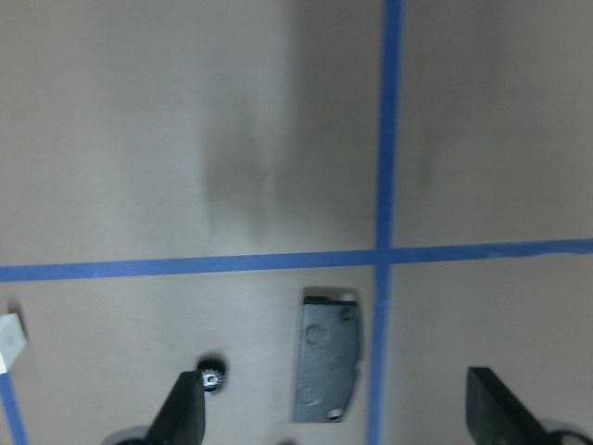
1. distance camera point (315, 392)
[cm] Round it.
Approximately 28 cm.
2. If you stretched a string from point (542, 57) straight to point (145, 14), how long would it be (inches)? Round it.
Close to 8 in.
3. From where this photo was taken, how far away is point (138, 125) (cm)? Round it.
Maybe 23 cm.
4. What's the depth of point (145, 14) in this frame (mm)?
About 213 mm.
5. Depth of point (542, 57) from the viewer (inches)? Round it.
About 9 in.
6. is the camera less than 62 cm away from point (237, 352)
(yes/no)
yes
